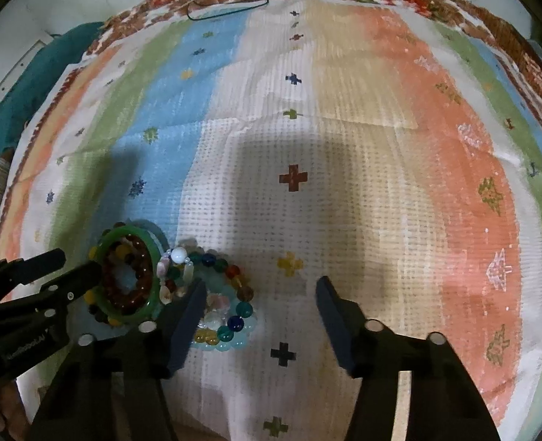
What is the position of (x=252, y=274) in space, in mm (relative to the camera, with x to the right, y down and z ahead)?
(-12, 34, 140)

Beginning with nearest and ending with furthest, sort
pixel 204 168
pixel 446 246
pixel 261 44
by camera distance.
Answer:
1. pixel 446 246
2. pixel 204 168
3. pixel 261 44

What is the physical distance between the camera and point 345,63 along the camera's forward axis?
0.661ft

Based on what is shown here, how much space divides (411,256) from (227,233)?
0.414ft

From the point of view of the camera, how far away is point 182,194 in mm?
168

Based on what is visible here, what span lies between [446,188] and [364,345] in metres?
0.148

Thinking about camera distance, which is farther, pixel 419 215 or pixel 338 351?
pixel 419 215

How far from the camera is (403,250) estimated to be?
0.133 meters

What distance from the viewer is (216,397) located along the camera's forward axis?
0.380 feet

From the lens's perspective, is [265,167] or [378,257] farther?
[265,167]

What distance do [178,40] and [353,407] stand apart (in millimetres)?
521

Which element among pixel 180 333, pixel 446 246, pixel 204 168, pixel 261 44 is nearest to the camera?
pixel 180 333

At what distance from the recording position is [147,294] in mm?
143

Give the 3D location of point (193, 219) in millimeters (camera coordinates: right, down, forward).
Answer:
(-56, -1, 159)

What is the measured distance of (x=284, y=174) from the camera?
159 millimetres

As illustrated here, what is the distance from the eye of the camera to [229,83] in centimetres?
20.5

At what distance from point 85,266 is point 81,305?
0.249 feet

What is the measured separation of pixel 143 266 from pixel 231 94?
17.6 cm

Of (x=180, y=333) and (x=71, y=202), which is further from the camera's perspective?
(x=71, y=202)

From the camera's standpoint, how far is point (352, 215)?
143 millimetres

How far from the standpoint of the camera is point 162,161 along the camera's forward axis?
0.607ft

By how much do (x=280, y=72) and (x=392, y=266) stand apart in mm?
205

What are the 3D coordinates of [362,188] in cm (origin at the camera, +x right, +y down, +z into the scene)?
(6.4, -2.3, 14.9)
